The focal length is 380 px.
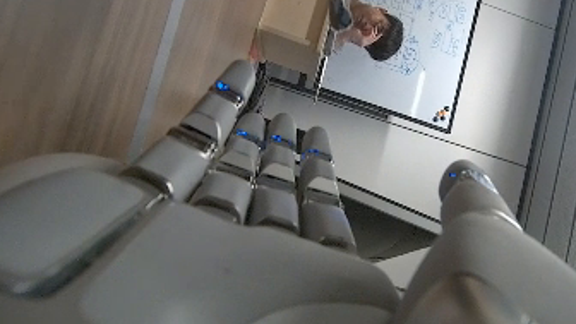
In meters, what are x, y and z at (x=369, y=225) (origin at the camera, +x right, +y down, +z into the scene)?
(0.172, 0.120, 0.770)

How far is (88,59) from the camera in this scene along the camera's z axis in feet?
0.615

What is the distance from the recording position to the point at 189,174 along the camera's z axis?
109mm

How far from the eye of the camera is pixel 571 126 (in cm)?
188.2

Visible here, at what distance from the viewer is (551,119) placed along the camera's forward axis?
2059mm

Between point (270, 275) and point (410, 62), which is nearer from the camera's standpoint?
point (270, 275)

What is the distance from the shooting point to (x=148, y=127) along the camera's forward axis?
27.3 centimetres

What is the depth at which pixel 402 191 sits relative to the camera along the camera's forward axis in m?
2.145

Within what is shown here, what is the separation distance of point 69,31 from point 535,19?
270.7cm

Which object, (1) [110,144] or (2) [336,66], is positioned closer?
(1) [110,144]

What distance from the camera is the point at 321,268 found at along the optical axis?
2.79 inches

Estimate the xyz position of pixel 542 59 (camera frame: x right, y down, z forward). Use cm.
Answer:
(161.7, -60.2, 215.5)

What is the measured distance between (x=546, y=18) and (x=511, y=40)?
281mm

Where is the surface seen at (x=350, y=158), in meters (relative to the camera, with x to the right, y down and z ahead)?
(0.368, -0.020, 2.133)

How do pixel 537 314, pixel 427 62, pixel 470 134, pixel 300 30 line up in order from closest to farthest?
pixel 537 314 < pixel 300 30 < pixel 427 62 < pixel 470 134

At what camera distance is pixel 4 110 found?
5.90 inches

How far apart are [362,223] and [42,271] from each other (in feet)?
2.446

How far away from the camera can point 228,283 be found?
6.6cm

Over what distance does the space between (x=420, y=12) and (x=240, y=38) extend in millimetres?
1826

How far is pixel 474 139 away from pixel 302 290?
240.5 centimetres

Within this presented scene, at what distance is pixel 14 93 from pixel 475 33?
247.4cm

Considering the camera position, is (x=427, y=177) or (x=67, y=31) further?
(x=427, y=177)

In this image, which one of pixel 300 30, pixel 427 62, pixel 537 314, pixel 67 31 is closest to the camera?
pixel 537 314
